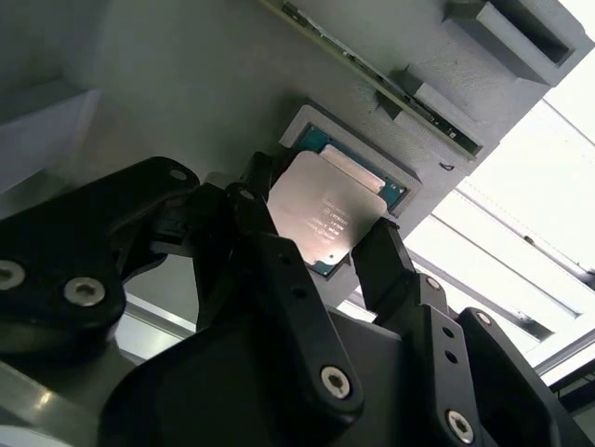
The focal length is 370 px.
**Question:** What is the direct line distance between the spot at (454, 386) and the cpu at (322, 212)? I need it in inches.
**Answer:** Approximately 3.3 inches

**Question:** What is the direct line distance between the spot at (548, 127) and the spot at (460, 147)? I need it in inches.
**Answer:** Approximately 2.3 inches

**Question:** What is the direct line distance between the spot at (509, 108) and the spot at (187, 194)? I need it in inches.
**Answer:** Approximately 4.8 inches

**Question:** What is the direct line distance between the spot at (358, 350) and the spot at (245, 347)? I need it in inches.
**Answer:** Approximately 1.0 inches

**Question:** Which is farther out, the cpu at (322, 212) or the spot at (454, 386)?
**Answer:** The cpu at (322, 212)

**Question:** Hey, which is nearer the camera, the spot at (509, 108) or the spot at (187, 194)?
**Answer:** The spot at (187, 194)

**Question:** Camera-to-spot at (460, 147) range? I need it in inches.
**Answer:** Approximately 4.9 inches

